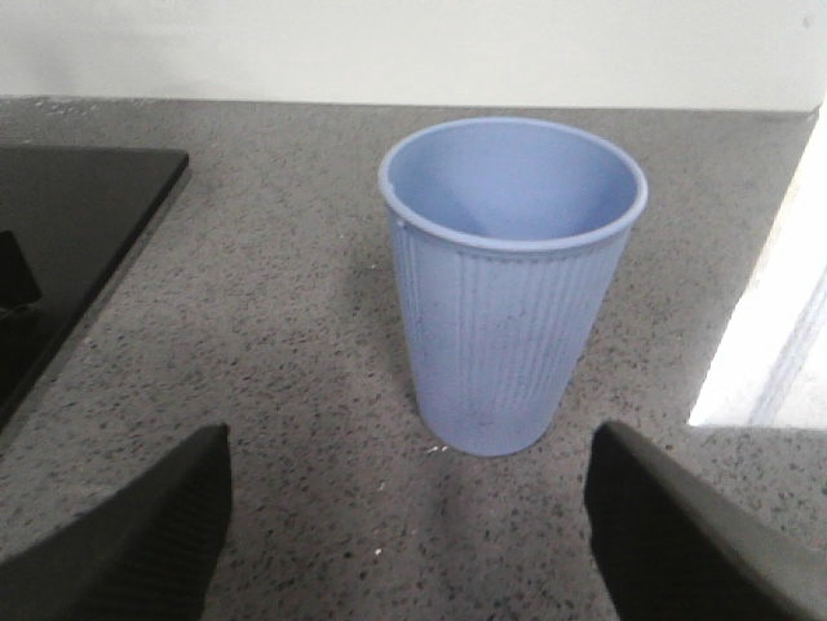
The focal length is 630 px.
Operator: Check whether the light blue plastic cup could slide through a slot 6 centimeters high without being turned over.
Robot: nope
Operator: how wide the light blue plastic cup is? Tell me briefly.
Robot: roughly 7.1 centimeters
